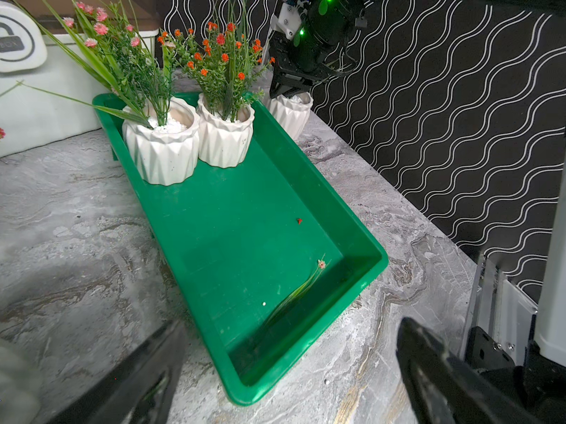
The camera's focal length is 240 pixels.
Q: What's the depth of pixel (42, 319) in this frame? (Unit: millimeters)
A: 222 mm
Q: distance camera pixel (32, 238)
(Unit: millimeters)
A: 251 mm
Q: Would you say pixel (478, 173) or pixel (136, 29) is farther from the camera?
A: pixel (478, 173)
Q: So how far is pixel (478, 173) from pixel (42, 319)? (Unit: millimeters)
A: 670 mm
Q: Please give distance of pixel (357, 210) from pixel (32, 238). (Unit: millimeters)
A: 448 mm
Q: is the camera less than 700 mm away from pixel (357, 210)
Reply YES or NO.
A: YES
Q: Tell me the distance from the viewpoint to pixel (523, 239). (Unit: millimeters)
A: 453 mm
